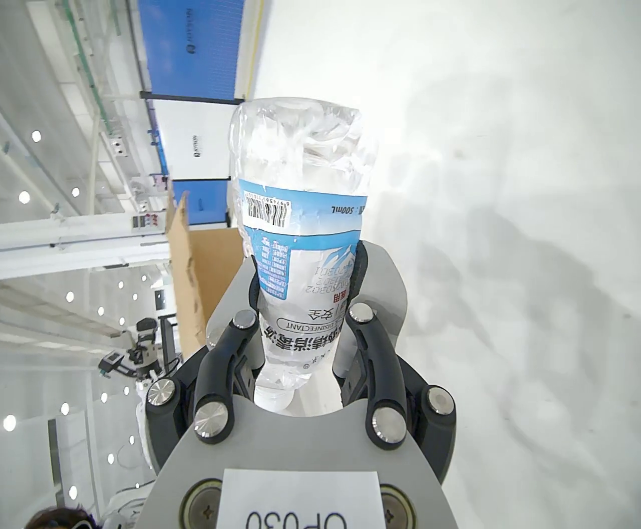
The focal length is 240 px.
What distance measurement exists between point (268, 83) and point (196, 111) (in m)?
1.305

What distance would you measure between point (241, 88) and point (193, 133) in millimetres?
868

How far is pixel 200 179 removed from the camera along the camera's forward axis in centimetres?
379.9

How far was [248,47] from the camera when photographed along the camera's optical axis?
7.835 feet

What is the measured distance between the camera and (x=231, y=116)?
3.025 m

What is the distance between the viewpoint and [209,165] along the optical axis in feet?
11.858

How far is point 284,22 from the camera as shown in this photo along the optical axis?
1627mm

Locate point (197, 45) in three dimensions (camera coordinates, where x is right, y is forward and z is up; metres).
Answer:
(-1.075, 2.254, 2.081)

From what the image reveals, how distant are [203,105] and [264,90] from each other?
1.075m

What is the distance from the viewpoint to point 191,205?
13.873 feet

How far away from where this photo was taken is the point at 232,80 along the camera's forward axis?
266.1cm

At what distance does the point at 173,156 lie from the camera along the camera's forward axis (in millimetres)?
3307

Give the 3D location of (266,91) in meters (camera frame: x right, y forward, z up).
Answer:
(-0.358, 2.107, 1.472)

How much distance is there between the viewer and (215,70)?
251.1cm

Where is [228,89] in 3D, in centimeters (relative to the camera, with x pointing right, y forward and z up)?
(-91.2, 274.7, 194.6)
